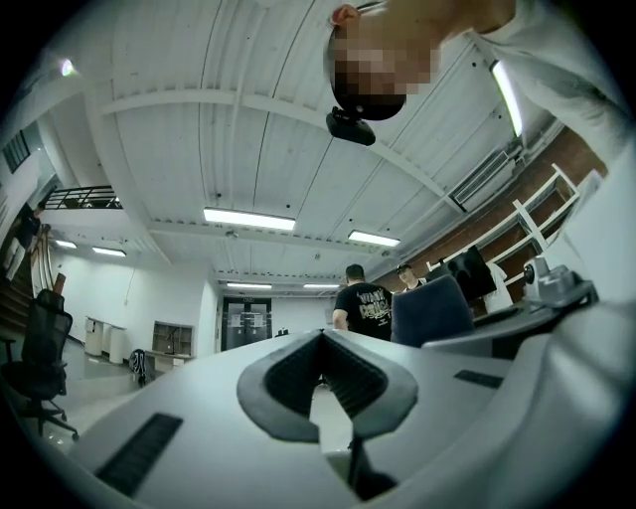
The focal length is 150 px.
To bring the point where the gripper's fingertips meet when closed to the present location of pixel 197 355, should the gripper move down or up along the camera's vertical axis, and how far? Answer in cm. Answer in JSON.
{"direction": "down", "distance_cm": 181.5}

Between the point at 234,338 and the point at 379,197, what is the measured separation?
17.085 feet

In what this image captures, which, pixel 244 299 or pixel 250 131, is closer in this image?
pixel 250 131

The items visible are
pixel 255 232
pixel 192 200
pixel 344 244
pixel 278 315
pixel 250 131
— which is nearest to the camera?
pixel 250 131

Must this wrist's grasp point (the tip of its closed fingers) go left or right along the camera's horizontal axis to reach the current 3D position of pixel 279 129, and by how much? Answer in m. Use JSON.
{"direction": "left", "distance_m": 0.406}

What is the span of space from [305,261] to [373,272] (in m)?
2.406

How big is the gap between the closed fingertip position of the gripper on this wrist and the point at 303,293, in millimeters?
5019

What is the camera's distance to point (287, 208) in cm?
223.6

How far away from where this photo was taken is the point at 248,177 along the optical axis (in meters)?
1.680

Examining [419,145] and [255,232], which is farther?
[255,232]

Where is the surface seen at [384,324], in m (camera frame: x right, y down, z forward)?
(0.528, 0.555, 1.085)

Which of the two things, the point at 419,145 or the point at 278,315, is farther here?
the point at 278,315

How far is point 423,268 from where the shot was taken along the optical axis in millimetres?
3251

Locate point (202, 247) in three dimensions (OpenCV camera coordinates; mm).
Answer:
(-2491, -184, 2755)

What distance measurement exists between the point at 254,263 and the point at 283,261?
2.435 feet

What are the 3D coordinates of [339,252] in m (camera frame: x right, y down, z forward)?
(0.514, -0.087, 3.606)

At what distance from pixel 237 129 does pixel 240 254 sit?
2.596 metres

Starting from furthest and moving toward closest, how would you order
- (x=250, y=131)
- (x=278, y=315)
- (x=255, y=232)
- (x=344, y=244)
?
(x=278, y=315) → (x=344, y=244) → (x=255, y=232) → (x=250, y=131)

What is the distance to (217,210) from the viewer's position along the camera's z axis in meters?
1.559

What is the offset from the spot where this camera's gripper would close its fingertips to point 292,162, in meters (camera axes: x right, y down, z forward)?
(-0.313, -1.168, 1.502)

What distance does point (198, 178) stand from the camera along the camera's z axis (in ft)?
4.969

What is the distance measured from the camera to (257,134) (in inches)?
49.61

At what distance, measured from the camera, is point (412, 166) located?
5.307ft

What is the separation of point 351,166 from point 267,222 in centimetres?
129.9

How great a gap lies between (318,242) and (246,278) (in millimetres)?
2493

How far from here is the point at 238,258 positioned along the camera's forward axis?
10.947 feet

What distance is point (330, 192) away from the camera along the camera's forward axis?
2067 mm
